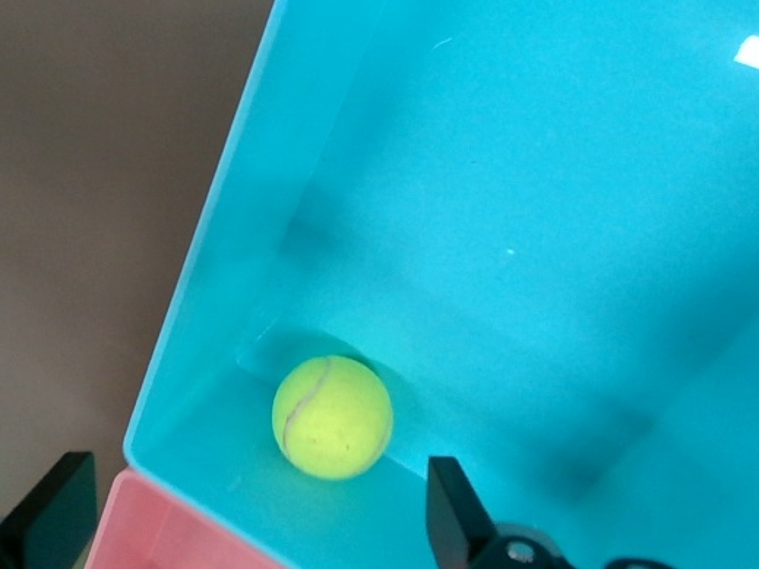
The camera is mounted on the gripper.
Operator: What distance separates the blue bin @ (533, 127) from the camera?
Robot: 24.9 centimetres
Operator: Shift needed to aim at the blue bin @ (533, 127), excluding any forward motion?
Robot: 11.3 centimetres to the right / 10.9 centimetres up
